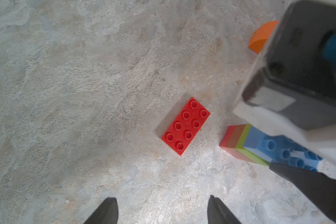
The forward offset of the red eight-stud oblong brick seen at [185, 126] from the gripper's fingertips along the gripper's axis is 10.2 centimeters.
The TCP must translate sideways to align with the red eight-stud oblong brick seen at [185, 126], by 2.6 centimeters to the right.
